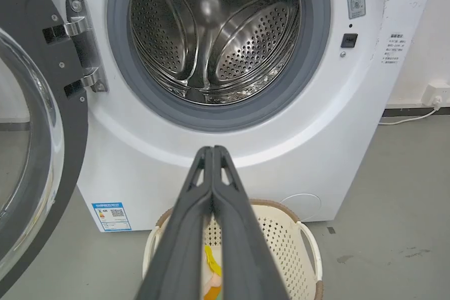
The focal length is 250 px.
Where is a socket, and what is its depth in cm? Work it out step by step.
Position in the image: (438, 88)
Edge pixels: (431, 106), (442, 80)
Size in the image = √((442 - 431)² + (106 - 80)²) = 28 px
Real size ≈ 11.6 cm
Depth = focal length · real size / size in the image = 250 · 11.6 / 28 = 103.6 cm
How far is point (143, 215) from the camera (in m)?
0.580
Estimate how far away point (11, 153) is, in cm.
28.8
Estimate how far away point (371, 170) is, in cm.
83.0
